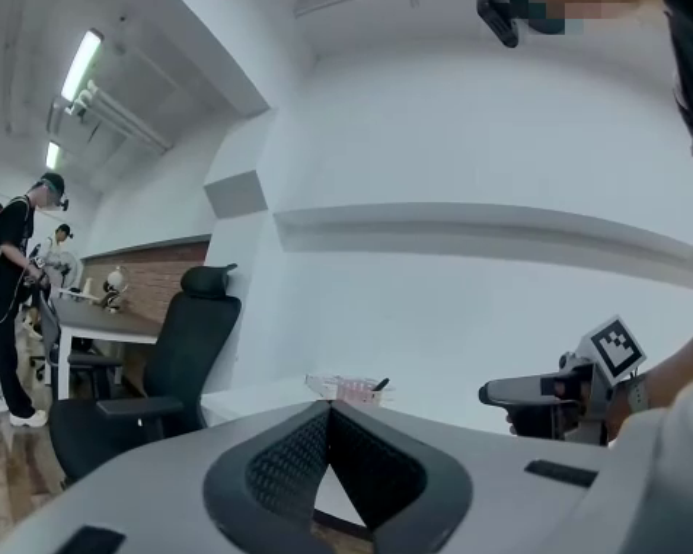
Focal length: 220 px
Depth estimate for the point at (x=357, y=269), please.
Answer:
1.013 m.
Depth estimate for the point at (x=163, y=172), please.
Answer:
1.951 m.
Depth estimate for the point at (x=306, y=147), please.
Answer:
1.141 m.
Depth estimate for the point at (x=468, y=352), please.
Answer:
0.781 m.
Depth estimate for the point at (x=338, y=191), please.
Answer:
0.976 m.
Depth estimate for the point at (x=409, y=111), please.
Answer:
0.999 m.
